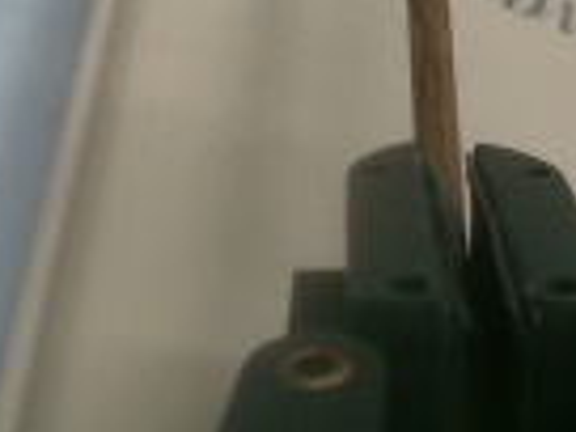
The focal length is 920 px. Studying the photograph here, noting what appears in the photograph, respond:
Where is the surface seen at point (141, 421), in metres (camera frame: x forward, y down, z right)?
(0.126, 0.027, -0.019)

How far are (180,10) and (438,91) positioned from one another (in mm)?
57

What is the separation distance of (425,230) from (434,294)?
12 mm

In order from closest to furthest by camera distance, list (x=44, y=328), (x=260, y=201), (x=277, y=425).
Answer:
1. (x=277, y=425)
2. (x=44, y=328)
3. (x=260, y=201)

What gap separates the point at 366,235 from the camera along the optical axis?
88 mm

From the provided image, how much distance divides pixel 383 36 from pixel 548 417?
0.112 metres

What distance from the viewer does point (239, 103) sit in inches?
6.03

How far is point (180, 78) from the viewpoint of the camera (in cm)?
15.0

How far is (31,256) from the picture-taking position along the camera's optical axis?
0.402 ft

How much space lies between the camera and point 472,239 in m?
0.097

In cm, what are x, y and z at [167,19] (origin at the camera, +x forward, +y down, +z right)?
(15.4, -3.3, -2.0)

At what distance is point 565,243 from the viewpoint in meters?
0.084

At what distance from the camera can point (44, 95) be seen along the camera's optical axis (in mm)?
141

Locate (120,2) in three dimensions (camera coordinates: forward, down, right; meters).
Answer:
(0.151, -0.035, -0.027)

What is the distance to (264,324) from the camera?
139 millimetres

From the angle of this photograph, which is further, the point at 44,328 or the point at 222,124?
the point at 222,124

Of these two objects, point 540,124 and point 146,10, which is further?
point 540,124

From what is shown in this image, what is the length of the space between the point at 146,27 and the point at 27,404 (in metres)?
0.063

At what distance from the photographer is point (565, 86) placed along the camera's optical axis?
0.195 meters

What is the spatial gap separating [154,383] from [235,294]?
0.060 feet

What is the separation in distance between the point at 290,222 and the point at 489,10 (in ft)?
0.254

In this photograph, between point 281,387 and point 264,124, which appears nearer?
point 281,387

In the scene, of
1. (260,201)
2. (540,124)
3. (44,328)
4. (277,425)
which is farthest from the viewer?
(540,124)
